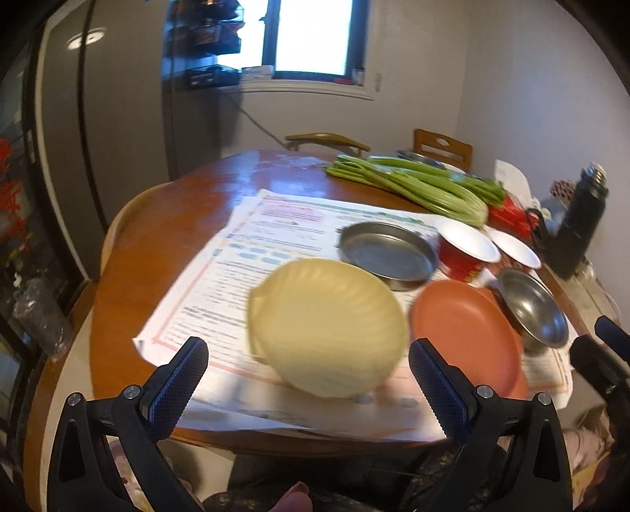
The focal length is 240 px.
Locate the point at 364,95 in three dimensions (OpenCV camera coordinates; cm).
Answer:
(32.1, -104.0, 115.3)

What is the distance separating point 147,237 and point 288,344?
0.951 feet

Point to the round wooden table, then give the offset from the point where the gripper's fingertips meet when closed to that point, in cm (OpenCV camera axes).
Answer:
[158,244], offset (-22.4, -7.1, 17.5)

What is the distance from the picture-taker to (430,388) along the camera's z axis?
82mm

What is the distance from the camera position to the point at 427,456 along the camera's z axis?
0.782ft

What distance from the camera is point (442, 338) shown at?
0.711ft

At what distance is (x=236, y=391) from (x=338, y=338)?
0.331ft

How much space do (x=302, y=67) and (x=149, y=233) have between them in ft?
4.768

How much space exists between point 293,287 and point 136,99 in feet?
3.147

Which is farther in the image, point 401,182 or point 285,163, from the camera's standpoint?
point 285,163

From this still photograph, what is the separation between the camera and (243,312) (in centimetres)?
23.2

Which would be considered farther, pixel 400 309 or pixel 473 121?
pixel 473 121

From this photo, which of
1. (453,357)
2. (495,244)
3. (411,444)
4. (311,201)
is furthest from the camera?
(311,201)

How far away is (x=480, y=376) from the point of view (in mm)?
181

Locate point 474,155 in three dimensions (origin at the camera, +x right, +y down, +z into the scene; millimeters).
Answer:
(993, -690, 1110)

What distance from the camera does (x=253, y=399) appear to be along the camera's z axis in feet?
0.542

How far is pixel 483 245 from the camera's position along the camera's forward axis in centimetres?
30.1

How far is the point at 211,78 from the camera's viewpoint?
70.3cm
